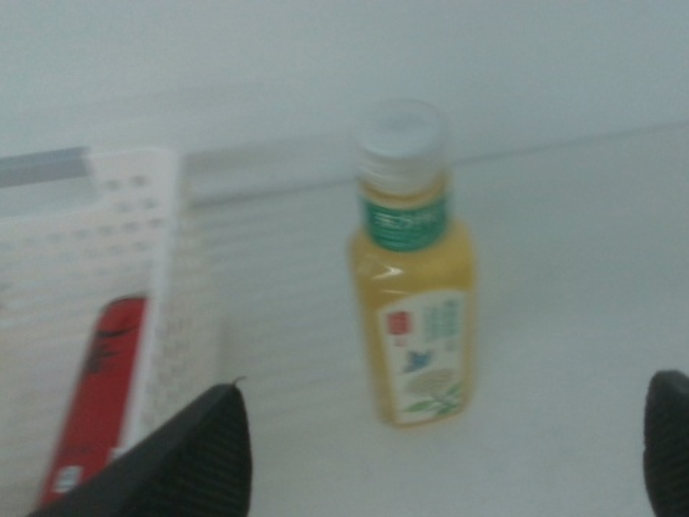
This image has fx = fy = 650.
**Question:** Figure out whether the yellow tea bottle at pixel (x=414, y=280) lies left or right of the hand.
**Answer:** Left.

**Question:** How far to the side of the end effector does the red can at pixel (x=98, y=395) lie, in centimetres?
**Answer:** Left by 18.4 cm.

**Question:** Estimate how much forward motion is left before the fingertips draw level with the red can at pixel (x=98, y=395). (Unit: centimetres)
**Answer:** Around 20.7 cm.

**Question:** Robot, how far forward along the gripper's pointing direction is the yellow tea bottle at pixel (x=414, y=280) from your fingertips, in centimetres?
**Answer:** Around 17.6 cm.

